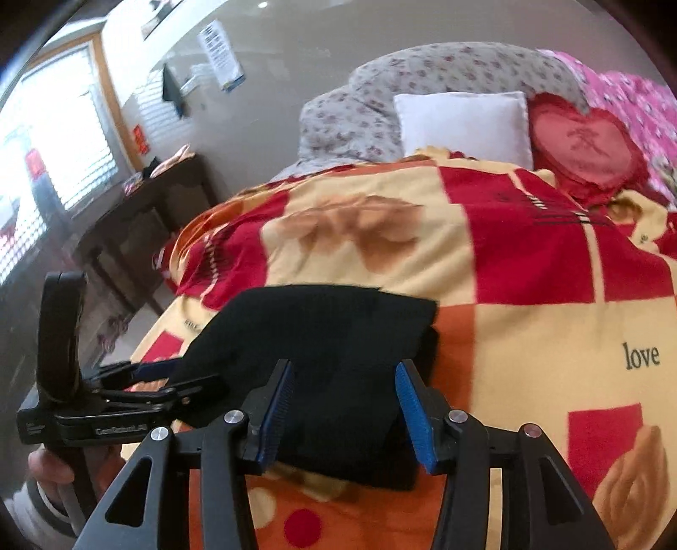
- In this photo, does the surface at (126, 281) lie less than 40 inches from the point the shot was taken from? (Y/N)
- N
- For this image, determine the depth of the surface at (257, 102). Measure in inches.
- About 41.2 inches from the camera.
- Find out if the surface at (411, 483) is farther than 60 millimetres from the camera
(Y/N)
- Y
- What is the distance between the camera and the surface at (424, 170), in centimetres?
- Close to 36.8 centimetres.
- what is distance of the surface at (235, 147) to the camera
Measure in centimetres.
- 130.1 centimetres.
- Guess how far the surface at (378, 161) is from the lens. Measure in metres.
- 0.730 metres, roughly.
